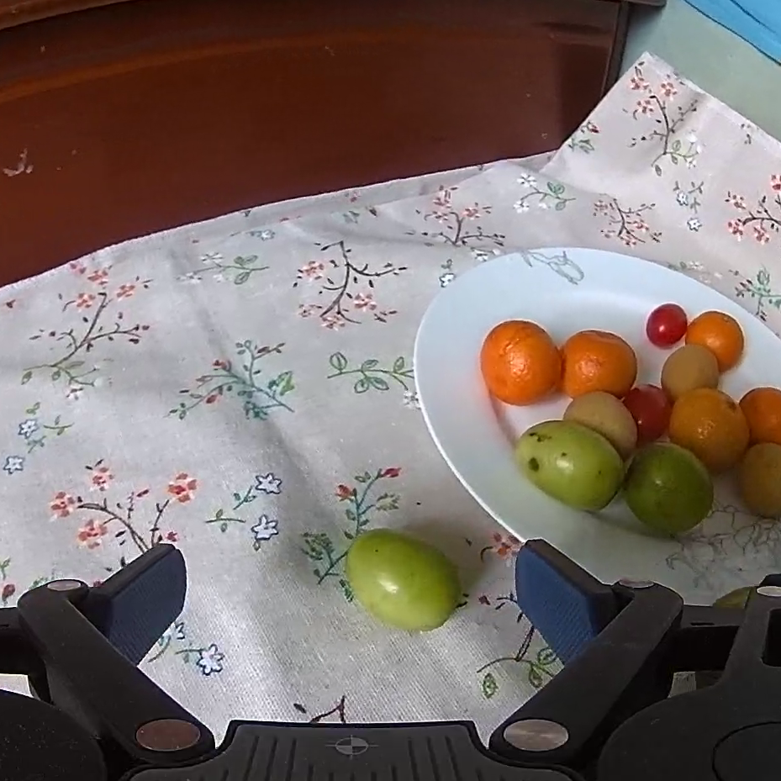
Tell me the width of the orange seen at [518, 361] in the real world.
0.032 metres
Tell me the width of the green fruit seen at [401, 581] in the real world.
[a] 0.022 metres [b] 0.036 metres
b
Of the green fruit seen at [401, 581] and the cloth seen at [209, 387], which one is farther from the camera?
[a] the cloth [b] the green fruit
a
Depth-wise, which is further back, the white plate or the orange seen at [518, 361]?
[a] the orange [b] the white plate
b
